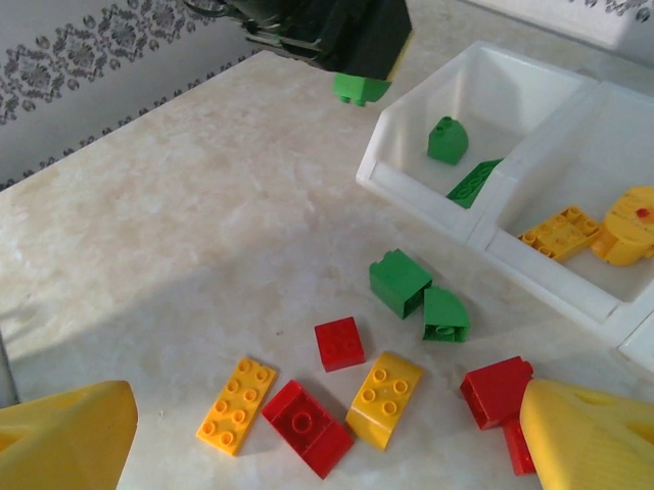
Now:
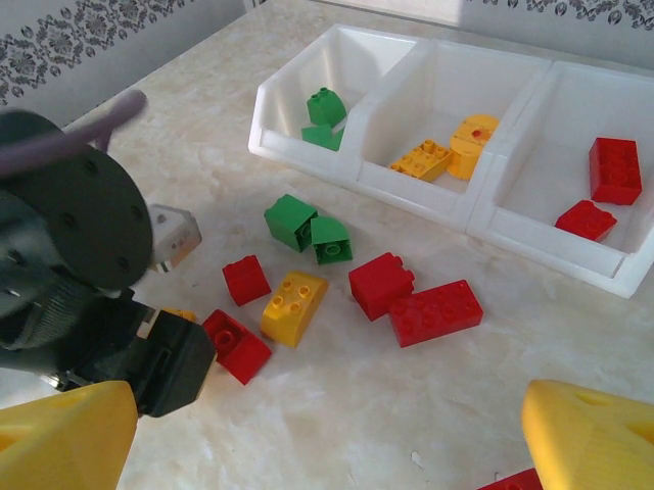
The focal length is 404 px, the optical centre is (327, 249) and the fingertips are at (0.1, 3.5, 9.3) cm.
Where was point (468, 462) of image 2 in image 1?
out of view
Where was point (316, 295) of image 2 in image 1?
[414, 390]
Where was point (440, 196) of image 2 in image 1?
[593, 297]
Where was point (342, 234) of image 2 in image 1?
[462, 319]
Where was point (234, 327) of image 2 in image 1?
[315, 410]
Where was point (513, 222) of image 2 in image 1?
out of view
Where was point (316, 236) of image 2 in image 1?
[429, 315]
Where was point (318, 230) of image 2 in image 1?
[433, 308]
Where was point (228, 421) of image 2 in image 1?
out of view
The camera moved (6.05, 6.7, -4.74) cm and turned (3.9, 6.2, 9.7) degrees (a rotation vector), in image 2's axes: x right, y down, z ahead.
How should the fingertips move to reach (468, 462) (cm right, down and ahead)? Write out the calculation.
Same point in image 1: out of view, so can't triangulate
Depth by eye ≈ 25.2 cm
Right of the camera ≈ 8.9 cm
Down from the camera ≈ 13.5 cm
Offset = (right, down, depth) - fingertips = (8.9, 13.5, 25.2) - (0.1, 3.5, 9.3) = (8.8, 10.0, 15.9) cm
Between the fingers? no
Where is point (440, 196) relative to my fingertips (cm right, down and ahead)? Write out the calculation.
Same point in image 1: (593, 297)
Lens distortion: small
With the camera's turn undone = (593, 297) rotated by (-3.9, -6.2, -9.7) degrees = (542, 282)
Shift in x = 542 - 440 = 102 px
Pixels from centre = 542 - 327 = 215 px
Depth = (focal length * move right - pixels from centre * move ahead) / shift = (404 * 6.05 - 215 * (-4.74)) / 102 = (2444.2 - (-1019.1)) / 102 = 3463.3 / 102 = 34.0 cm
Right of the camera = (x - centre x) * depth / focal length = (440 - 327) * 34.0 / 404 = 9.5 cm
Down from the camera = (y - centre y) * depth / focal length = (196 - 249) * 34.0 / 404 = -4.5 cm
Offset = (right, down, depth) - fingertips = (9.5, -4.5, 34.0) - (0.1, 3.5, 9.3) = (9.4, -8.0, 24.7) cm
Between the fingers? no
